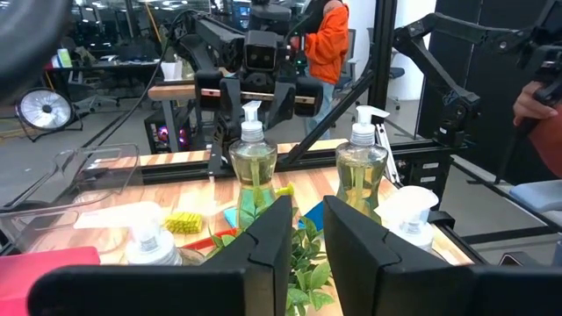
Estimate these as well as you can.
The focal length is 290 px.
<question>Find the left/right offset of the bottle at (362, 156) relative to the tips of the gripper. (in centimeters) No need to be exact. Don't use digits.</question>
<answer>right by eight centimetres</answer>
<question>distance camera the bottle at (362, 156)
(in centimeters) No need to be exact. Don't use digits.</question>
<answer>thirty-four centimetres</answer>
